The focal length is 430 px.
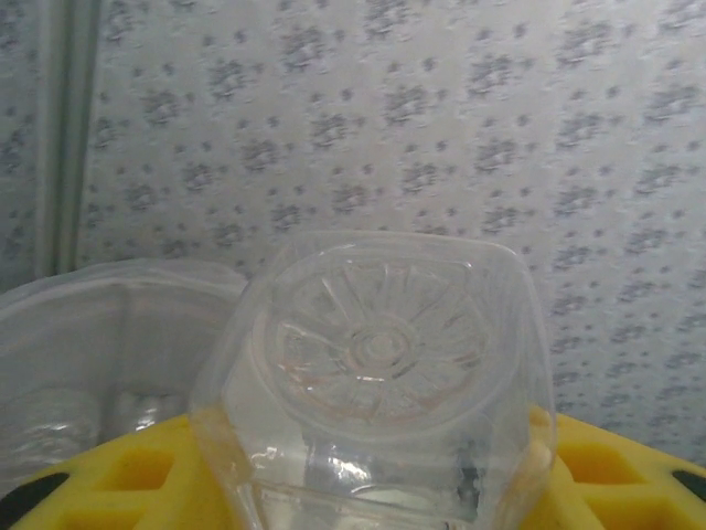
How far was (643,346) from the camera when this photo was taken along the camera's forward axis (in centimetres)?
65.3

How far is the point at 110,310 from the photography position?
1.068 ft

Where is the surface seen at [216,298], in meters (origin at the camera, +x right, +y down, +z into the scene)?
(-0.112, 0.026, 0.343)

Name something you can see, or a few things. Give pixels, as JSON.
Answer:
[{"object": "clear bottle", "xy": [381, 353]}]

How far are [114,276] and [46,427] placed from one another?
14.0 centimetres

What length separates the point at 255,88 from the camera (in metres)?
0.450

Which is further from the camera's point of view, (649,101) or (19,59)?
(649,101)

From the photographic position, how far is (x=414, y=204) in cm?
52.6

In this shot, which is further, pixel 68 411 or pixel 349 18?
pixel 349 18

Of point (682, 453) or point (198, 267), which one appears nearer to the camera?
point (198, 267)

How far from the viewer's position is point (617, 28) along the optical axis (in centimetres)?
39.3

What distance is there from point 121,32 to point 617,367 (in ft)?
2.639

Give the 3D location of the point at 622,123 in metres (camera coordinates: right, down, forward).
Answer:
(0.275, -0.148, 0.446)

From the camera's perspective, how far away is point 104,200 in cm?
55.4

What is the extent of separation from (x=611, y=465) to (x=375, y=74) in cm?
42.9

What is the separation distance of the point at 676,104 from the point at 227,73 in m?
0.456

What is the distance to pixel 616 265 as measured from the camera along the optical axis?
561 mm

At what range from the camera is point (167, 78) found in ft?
1.474
